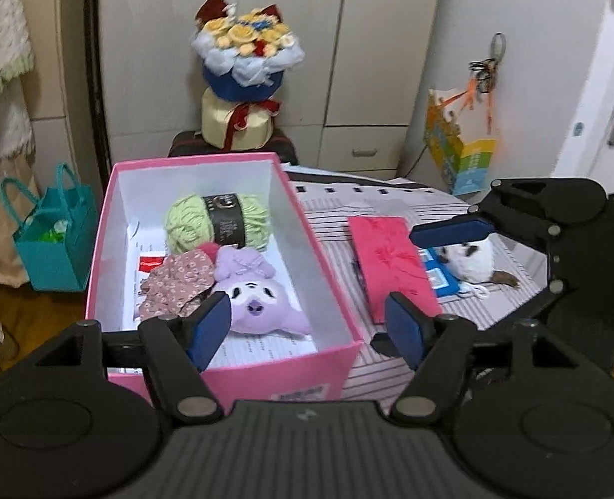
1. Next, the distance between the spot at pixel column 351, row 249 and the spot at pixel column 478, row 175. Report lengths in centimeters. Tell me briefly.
My estimate is 62.6 cm.
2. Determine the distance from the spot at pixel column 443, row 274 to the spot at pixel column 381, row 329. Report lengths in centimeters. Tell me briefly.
They're about 12.7 cm apart.
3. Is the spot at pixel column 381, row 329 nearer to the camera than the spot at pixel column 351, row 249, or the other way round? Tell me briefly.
It's the spot at pixel column 381, row 329.
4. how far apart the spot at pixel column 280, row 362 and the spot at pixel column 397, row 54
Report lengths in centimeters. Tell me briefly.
115.7 cm
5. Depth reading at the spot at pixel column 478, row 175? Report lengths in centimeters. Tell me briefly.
Roughly 94.0 cm.
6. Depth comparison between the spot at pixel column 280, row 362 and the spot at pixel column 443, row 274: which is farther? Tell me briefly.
My answer is the spot at pixel column 443, row 274.
